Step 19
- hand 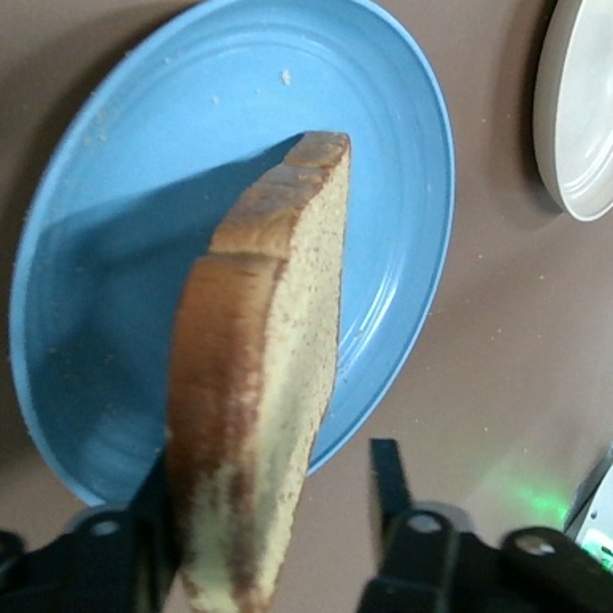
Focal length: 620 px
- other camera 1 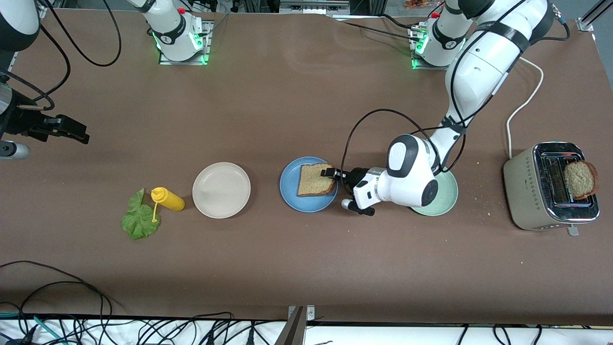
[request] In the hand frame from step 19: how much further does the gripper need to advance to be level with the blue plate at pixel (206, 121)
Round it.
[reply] 4 centimeters
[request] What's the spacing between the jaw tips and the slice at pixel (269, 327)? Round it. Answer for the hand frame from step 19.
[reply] 7 centimeters
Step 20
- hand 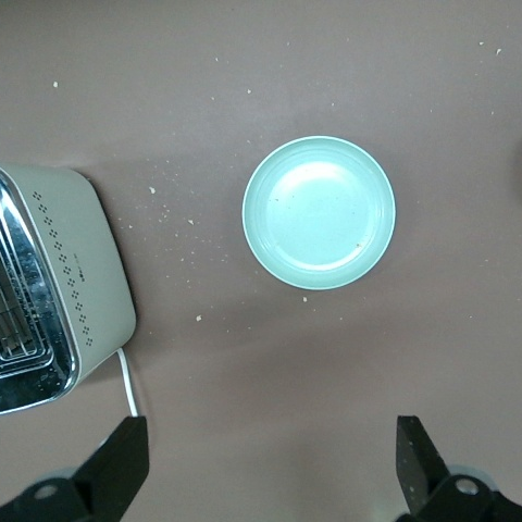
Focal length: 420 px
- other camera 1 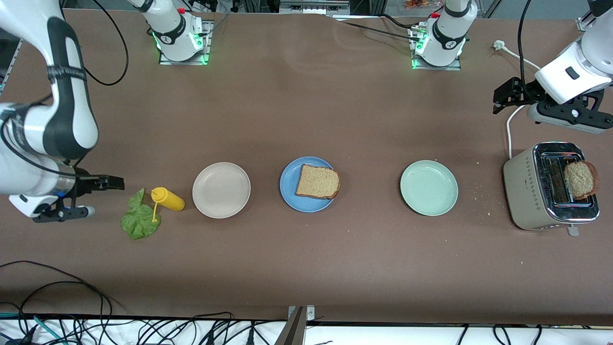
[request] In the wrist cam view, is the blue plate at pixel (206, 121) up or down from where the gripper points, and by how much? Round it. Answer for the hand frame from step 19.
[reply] 10 centimeters up
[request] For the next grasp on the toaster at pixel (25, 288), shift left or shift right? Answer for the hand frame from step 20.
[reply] left
